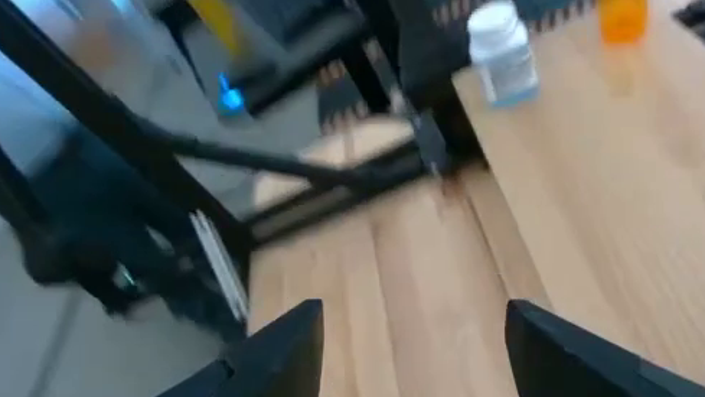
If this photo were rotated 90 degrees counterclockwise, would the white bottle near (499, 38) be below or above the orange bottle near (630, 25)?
below
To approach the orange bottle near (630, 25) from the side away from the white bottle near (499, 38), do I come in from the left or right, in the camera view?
right
